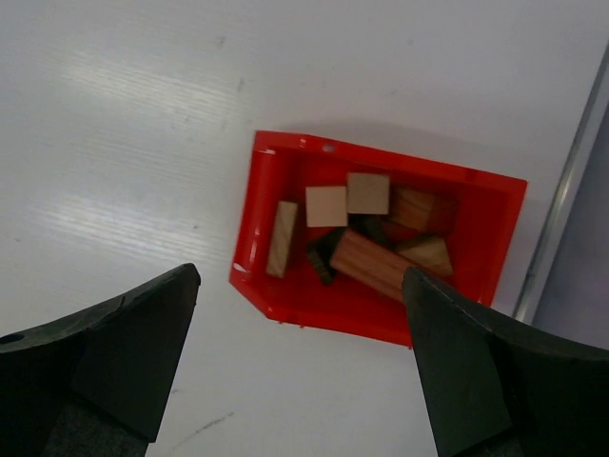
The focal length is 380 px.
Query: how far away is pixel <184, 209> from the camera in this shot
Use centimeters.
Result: 31.6 cm
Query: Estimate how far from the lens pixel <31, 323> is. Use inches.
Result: 13.4 in
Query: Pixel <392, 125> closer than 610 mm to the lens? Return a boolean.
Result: true
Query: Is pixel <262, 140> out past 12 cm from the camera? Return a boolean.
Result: true
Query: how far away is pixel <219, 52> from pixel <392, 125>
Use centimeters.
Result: 14.9 cm
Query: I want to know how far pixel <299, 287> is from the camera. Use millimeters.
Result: 284 mm
